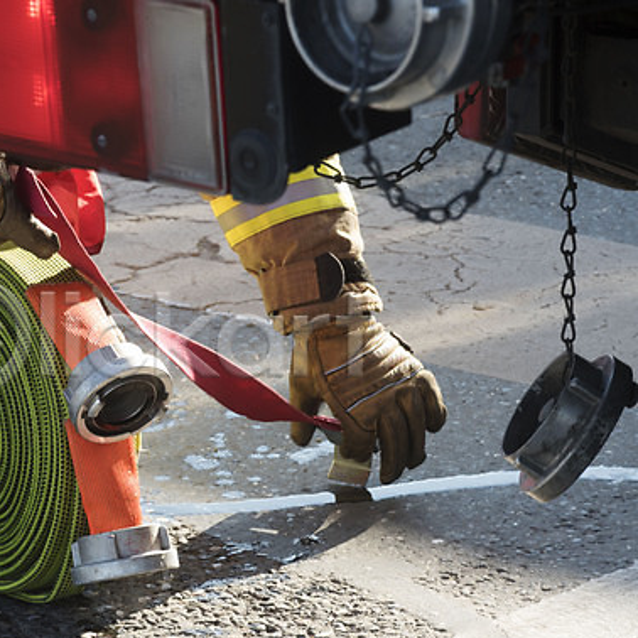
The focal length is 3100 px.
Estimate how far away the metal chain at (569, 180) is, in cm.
320.9
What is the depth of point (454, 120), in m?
3.037
